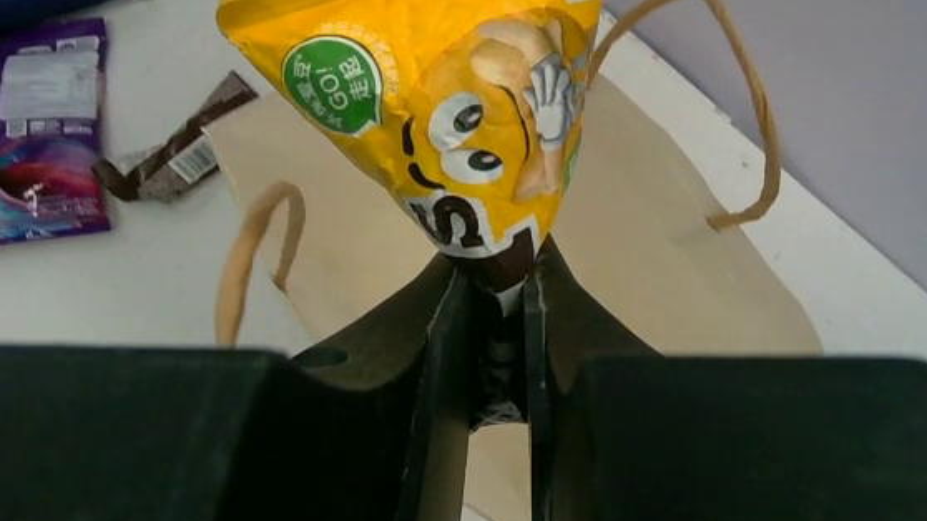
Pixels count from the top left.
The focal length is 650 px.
What's the distance from the claw tips to the brown packet at (163, 173)?
Options: 74.5 centimetres | 40.1 centimetres | 138.1 centimetres
40.1 centimetres
